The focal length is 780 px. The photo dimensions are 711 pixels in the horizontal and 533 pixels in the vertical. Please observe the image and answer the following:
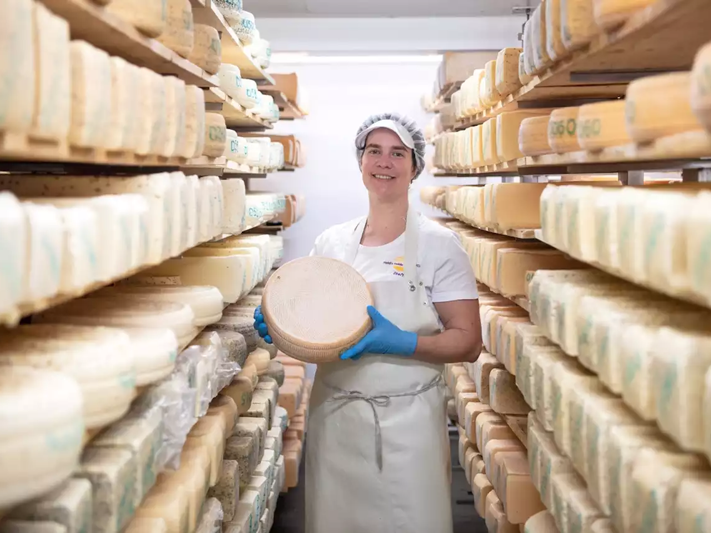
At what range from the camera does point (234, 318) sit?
10.3 feet

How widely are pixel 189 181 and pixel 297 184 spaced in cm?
485

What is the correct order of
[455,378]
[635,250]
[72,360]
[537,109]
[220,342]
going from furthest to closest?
[455,378], [537,109], [220,342], [635,250], [72,360]

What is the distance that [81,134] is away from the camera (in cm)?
142

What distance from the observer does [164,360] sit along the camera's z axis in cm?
167

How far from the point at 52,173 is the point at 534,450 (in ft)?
5.43

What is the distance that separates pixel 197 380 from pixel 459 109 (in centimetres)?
307

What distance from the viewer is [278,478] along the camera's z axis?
13.1 ft

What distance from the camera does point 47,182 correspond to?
5.92ft

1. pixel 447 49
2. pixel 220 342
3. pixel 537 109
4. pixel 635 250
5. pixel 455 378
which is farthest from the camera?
pixel 447 49

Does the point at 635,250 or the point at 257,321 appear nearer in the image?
the point at 635,250

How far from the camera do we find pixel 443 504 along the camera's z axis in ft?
8.71

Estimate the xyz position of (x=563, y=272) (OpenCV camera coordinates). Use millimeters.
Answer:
(646, 19, 2418)

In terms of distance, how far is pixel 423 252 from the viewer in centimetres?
270

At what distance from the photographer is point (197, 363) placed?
2111mm

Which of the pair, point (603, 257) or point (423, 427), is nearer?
point (603, 257)

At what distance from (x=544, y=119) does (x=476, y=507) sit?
6.60ft

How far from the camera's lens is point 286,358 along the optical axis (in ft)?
19.2

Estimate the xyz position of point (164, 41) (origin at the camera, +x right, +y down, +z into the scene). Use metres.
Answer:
(-0.52, -0.62, 2.13)

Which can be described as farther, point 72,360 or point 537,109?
point 537,109

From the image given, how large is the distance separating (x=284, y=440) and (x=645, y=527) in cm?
336

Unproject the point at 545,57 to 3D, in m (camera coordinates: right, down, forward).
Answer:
(0.62, -0.69, 2.56)

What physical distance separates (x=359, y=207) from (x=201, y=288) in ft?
15.3
